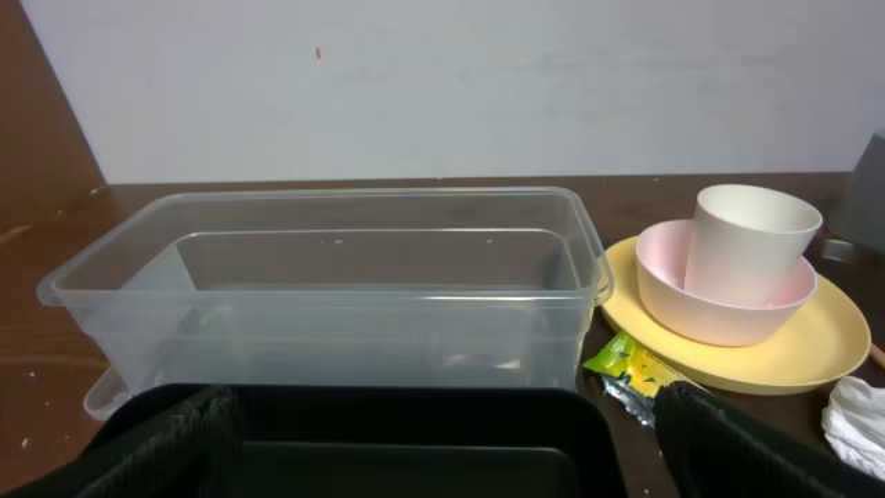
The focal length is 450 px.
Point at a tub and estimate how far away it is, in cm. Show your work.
Position in the image: (333, 296)
Opposite edges: (38, 294), (607, 287)
Size in the image = √((607 − 38)² + (294 − 287)²) = 569 px
Actual size ≈ 30.9 cm
Depth = focal length × actual size / size in the image = 450 × 30.9 / 569 = 24.4 cm
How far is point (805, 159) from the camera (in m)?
0.568
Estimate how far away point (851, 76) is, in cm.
51.6
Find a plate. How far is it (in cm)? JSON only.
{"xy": [816, 347], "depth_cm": 30.8}
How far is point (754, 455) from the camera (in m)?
0.065
